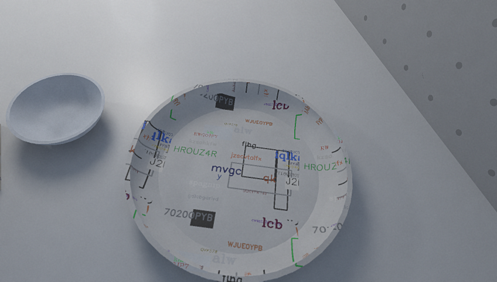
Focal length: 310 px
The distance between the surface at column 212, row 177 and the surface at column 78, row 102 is 17 cm.
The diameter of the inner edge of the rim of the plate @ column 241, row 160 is 19 cm.
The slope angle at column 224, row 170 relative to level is 0°.
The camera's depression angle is 57°.
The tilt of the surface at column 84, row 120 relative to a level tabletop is 0°.
